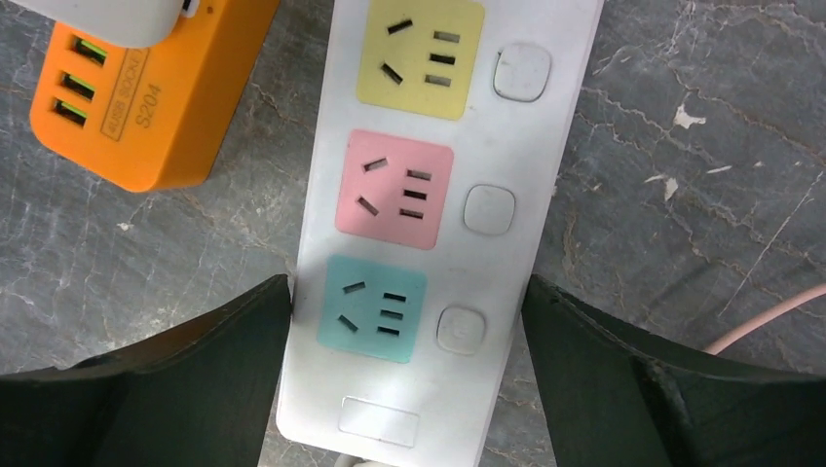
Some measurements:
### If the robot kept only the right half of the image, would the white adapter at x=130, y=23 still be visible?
no

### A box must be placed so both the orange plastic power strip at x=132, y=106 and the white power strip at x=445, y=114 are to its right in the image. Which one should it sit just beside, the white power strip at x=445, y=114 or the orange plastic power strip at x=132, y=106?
the orange plastic power strip

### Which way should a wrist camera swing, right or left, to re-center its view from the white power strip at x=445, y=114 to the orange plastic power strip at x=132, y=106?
left

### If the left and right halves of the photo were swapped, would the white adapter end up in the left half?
no

